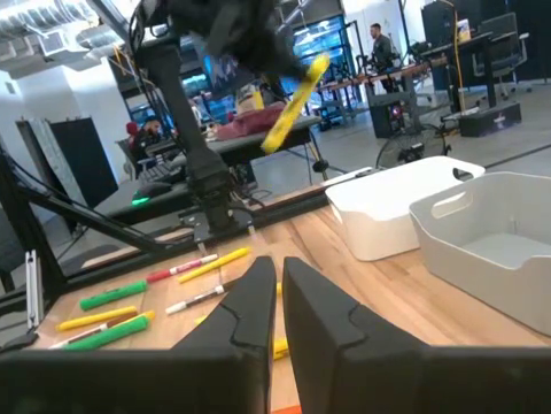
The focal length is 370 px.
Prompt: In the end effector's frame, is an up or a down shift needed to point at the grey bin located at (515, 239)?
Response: Down.

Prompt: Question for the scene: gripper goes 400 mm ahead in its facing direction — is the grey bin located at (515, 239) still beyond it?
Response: No.

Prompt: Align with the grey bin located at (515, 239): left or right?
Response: Right.

